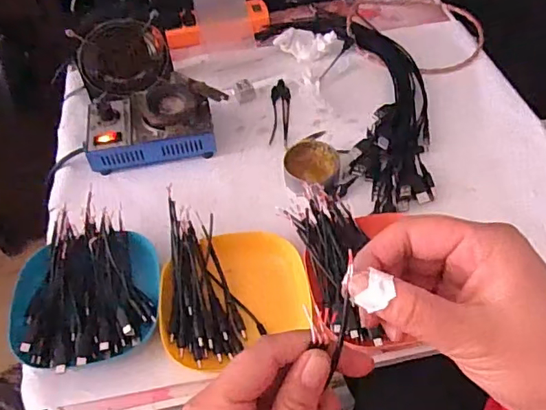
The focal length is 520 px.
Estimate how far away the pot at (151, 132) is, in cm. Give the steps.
Endpoints: (87, 121), (228, 98)
Real span ≈ 17.8 cm
Span in pixels = √((228 - 87)² + (121 - 98)²) = 143 px
Distance from the camera = focal length · real span / span in pixels = 520 · 17.8 / 143 = 64.7 cm
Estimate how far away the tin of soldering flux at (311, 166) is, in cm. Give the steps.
Endpoints: (283, 166), (340, 166)
Real span ≈ 6.7 cm
Span in pixels = 340 - 283 = 57 px
Distance from the camera = focal length · real span / span in pixels = 520 · 6.7 / 57 = 61.1 cm
